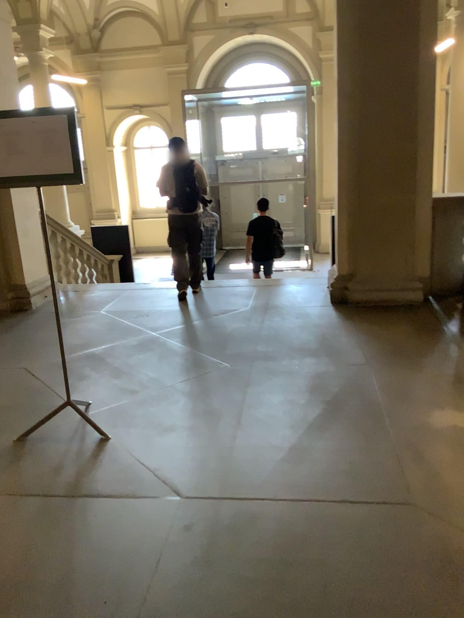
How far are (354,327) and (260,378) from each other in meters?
1.38

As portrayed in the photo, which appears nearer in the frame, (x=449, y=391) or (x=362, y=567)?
(x=362, y=567)

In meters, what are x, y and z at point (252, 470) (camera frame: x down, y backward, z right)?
(0.79, -2.67, 0.10)

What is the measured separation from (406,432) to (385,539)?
0.91 m

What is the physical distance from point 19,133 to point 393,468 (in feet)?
8.46

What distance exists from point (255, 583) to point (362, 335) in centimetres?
291

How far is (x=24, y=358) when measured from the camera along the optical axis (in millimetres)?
4394

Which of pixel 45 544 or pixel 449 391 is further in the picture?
pixel 449 391

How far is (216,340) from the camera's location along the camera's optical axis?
4.64 metres

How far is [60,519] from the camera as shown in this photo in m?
2.41

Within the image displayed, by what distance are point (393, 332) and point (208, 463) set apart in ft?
8.05

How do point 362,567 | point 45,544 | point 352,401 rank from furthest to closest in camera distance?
1. point 352,401
2. point 45,544
3. point 362,567

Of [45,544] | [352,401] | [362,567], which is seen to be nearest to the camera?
[362,567]

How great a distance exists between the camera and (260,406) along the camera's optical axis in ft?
11.0

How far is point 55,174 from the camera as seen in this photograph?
9.58 feet

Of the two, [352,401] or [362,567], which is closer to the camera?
[362,567]

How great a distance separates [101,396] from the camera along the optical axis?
3.63 meters

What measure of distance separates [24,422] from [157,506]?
133cm

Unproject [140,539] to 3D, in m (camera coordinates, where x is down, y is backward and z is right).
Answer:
(0.95, -2.24, -0.38)

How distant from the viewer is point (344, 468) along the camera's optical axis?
265 centimetres

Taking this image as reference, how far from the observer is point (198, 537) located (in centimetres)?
223

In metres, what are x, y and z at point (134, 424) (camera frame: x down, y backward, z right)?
(0.69, -3.23, -0.58)

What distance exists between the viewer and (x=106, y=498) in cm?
254
